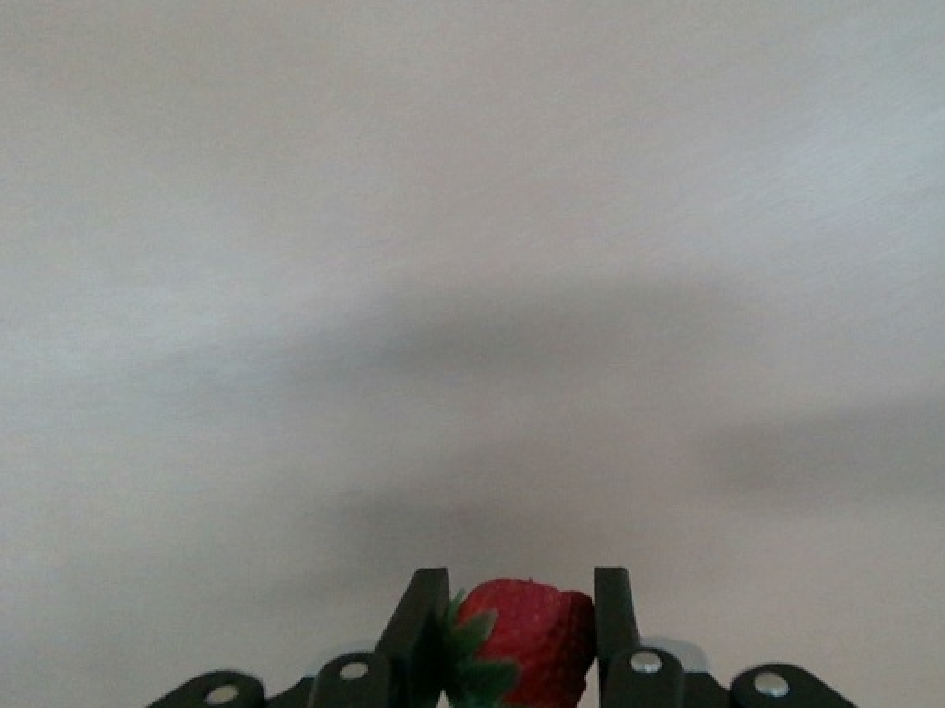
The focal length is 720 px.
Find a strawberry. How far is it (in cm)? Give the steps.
Location: (518, 636)
Edges: (446, 669), (587, 669)
Size in pixels = 587 - 446 = 141 px
Real size ~ 2.7 cm
Depth = focal length * real size / size in pixels = 720 * 2.7 / 141 = 13.8 cm
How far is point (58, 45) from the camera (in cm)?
26.2
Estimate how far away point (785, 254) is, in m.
0.24
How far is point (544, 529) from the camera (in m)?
0.26
